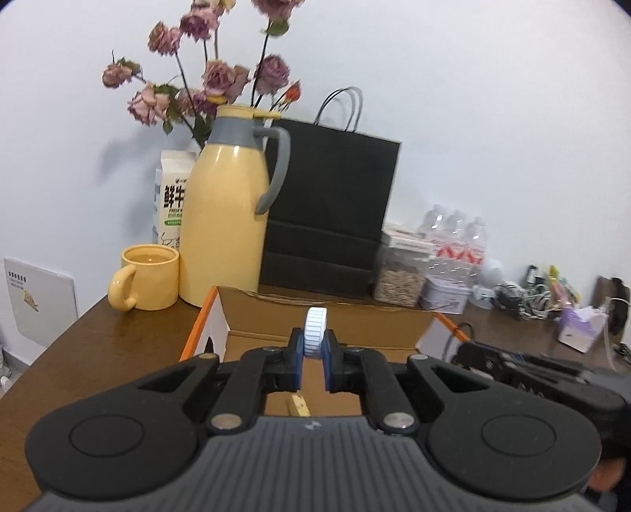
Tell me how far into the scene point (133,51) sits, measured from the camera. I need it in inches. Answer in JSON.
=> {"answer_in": 19.7}
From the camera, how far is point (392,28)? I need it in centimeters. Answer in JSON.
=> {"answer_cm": 52.5}
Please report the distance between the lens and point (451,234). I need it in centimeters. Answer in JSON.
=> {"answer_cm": 67.5}
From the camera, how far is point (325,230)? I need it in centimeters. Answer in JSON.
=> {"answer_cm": 56.8}
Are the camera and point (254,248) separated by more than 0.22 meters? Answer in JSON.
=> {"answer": true}
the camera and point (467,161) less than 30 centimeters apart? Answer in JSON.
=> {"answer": false}
